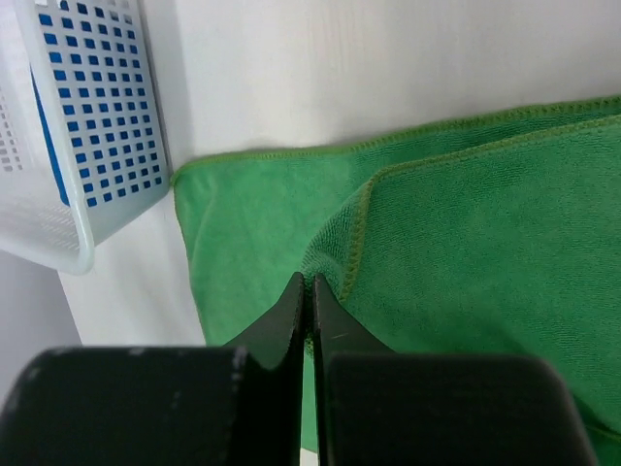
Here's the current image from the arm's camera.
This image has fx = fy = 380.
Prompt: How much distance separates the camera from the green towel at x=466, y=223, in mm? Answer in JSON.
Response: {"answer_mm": 212}

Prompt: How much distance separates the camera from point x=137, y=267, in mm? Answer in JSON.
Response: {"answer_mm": 450}

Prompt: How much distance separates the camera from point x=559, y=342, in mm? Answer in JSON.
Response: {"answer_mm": 204}

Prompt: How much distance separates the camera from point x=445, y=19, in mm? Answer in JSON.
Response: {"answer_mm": 195}

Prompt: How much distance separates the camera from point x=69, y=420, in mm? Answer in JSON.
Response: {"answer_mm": 32}

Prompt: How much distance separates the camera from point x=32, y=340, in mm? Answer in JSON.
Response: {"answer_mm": 607}

